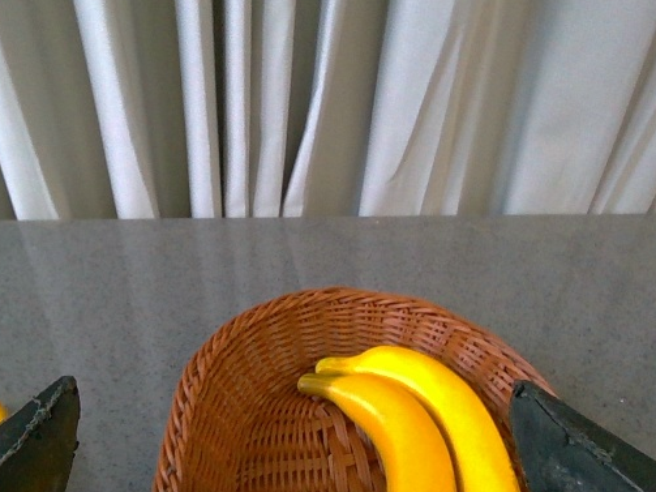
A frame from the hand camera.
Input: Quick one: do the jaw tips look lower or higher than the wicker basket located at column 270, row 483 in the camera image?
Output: Higher.
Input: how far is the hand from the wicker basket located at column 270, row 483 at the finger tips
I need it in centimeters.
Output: 25.8 cm.
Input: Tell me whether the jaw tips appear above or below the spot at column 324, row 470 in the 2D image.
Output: Above.
